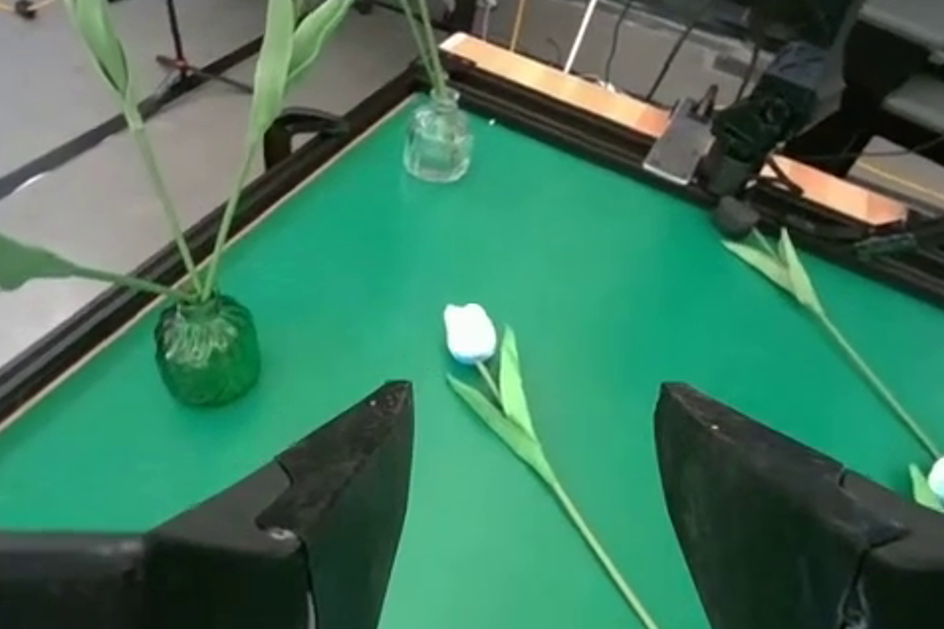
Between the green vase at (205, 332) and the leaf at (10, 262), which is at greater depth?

green vase

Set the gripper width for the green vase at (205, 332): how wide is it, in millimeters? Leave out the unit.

61

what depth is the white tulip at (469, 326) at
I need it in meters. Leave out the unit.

0.479

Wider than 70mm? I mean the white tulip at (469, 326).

nope

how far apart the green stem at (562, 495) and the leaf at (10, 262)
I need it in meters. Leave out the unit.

0.332

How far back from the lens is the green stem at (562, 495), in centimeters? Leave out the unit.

42.2

